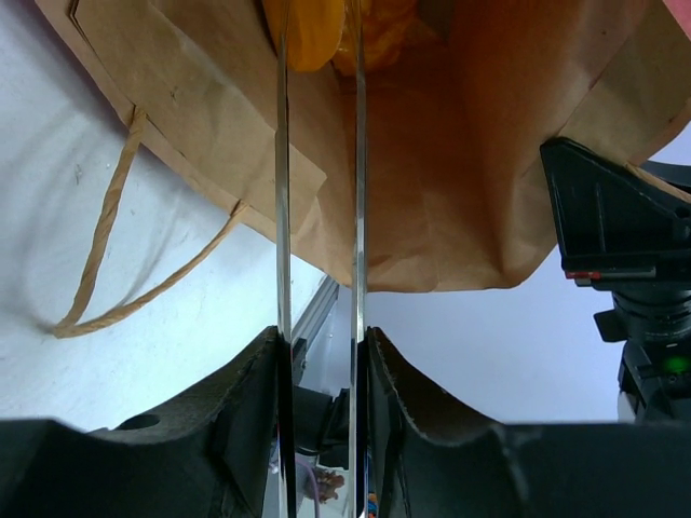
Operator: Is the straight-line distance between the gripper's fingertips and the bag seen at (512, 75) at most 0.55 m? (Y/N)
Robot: Y
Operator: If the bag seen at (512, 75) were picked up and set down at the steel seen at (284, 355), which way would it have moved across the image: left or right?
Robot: Left
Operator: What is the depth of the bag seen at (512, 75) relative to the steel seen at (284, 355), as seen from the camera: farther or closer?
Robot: Farther
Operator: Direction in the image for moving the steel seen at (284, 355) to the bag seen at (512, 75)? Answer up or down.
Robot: Up
